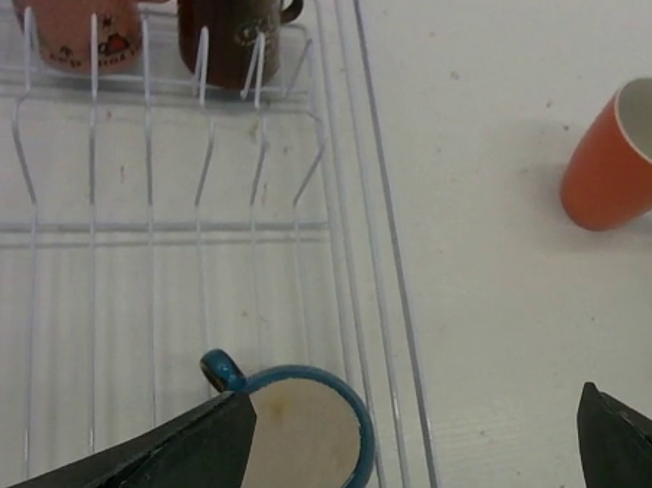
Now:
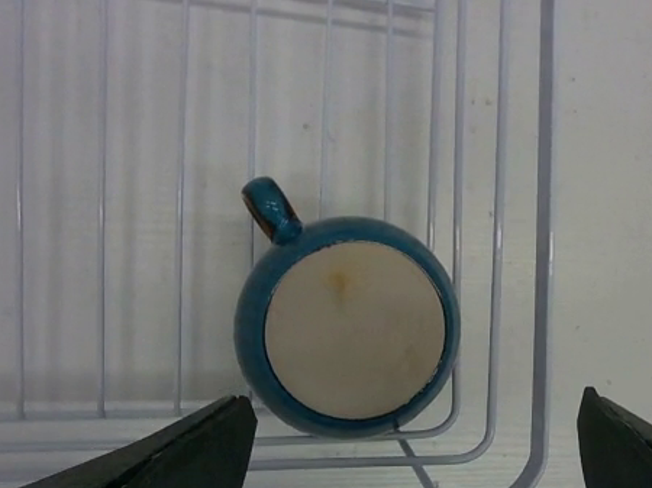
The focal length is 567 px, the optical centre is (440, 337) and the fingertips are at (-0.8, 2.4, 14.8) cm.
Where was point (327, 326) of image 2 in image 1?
[272, 442]
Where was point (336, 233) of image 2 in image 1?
[272, 376]
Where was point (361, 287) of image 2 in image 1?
[294, 411]
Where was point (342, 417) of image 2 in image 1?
out of view
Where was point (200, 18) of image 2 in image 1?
[161, 253]
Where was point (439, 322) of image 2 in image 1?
[354, 427]
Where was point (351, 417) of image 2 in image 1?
out of view
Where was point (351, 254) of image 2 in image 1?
[284, 388]
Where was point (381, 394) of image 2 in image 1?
[318, 487]
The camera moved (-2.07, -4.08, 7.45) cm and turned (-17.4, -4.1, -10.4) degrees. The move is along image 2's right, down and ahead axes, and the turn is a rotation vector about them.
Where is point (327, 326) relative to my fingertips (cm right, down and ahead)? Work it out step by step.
In image 1: (272, 442)
Lens distortion: small
Corrected for the turn = (272, 442) rotated by (17.4, 4.1, 10.4) degrees = (315, 241)
Disparity in y = 241 - 326 = -85 px
Pixels from centre = 241 - 337 = -96 px
Depth = (focal length * move down - pixels from centre * move ahead) / disparity = (567 * (-4.08) - (-96) * 7.45) / (-85) = (-2313.36 - (-715.2)) / (-85) = -1598.16 / (-85) = 18.8 cm
Right of the camera = (x - centre x) * depth / focal length = (327 - 440) * 18.8 / 567 = -3.7 cm
Down from the camera = (y - centre y) * depth / focal length = (326 - 337) * 18.8 / 567 = -0.4 cm
From the fingertips = (right, down, depth) - fingertips = (-3.7, -0.4, 18.8) - (-0.8, 2.4, 14.8) = (-2.9, -2.8, 4.0) cm
Would the fingertips close on that exact spot? no
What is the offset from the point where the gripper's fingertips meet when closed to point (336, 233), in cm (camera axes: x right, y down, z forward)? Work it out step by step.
In image 1: (272, 376)
Lens distortion: small
Corrected for the turn = (272, 376) rotated by (17.4, 4.1, 10.4) degrees = (322, 175)
Disparity in y = 175 - 233 = -58 px
Pixels from centre = 175 - 337 = -162 px
Depth = (focal length * move down - pixels from centre * move ahead) / disparity = (567 * (-4.08) - (-162) * 7.45) / (-58) = (-2313.36 - (-1206.9)) / (-58) = -1106.46 / (-58) = 19.1 cm
Right of the camera = (x - centre x) * depth / focal length = (336 - 440) * 19.1 / 567 = -3.5 cm
Down from the camera = (y - centre y) * depth / focal length = (233 - 337) * 19.1 / 567 = -3.5 cm
From the fingertips = (right, down, depth) - fingertips = (-3.5, -3.5, 19.1) - (-0.8, 2.4, 14.8) = (-2.7, -5.9, 4.3) cm
Would the fingertips close on that exact spot? no
